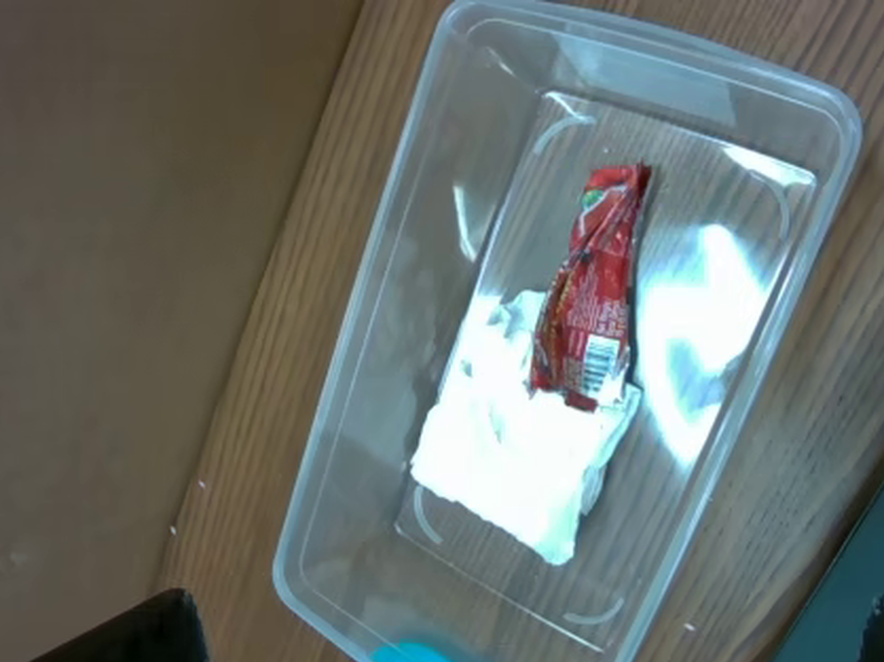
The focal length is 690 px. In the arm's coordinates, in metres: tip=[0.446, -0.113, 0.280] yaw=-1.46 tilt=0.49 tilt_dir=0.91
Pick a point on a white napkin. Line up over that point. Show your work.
White napkin: at (514, 451)
Going straight down, the gripper lands at: (730, 398)
Error right in the image ~ -0.120 m
Error up in the image ~ -0.036 m
Image right, in the arm's axes = (cos(yaw), sin(yaw)) = (cos(-1.46), sin(-1.46)) = (0.111, -0.994)
Image up, in the arm's axes = (-sin(yaw), cos(yaw)) = (0.994, 0.111)
Move = error right * image right + error up * image up = -0.120 * (0.111, -0.994) + (-0.036) * (0.994, 0.111) = (-0.049, 0.115) m
Target = tip + move = (0.446, -0.113) + (-0.049, 0.115) = (0.397, 0.002) m
Length of the move = sqrt((-0.049)**2 + 0.115**2) = 0.125 m
Lined up before the move (within 0.02 m)? 0.125 >= 0.02, so no
